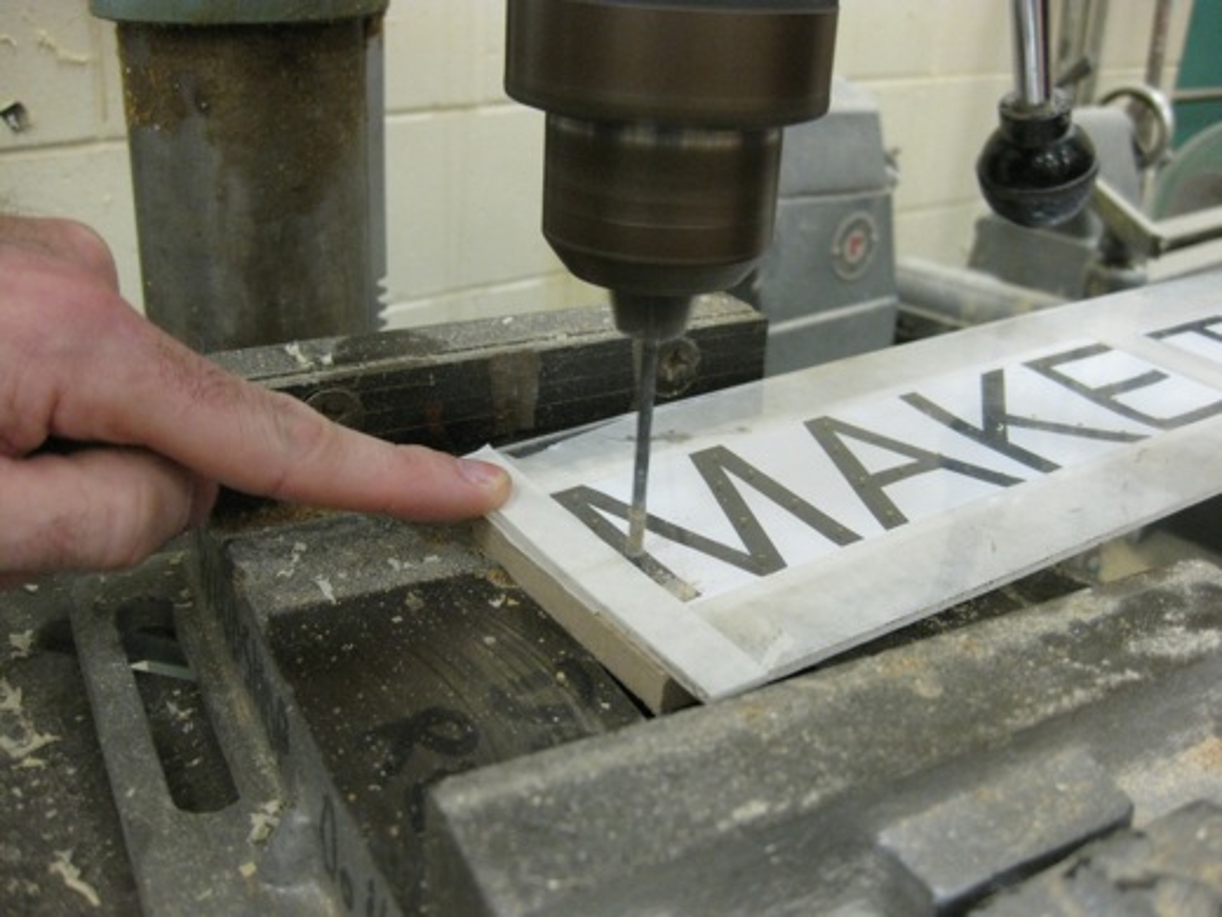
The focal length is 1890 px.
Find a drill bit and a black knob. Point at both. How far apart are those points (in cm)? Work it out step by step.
Drill bit: pixel (642, 445), depth: about 45.4 cm
Black knob: pixel (1037, 163), depth: about 59.2 cm
Difference in the image plane: about 15.5 cm
Depth difference = 59.2 - 45.4 = 13.8 cm
Total distance = sqrt(difference in the image plane^2 + depth difference^2) = sqrt(15.5^2 + 13.8^2) = 20.8 cm
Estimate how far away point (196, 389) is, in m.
0.427
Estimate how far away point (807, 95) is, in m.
0.384
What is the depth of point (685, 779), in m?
0.365
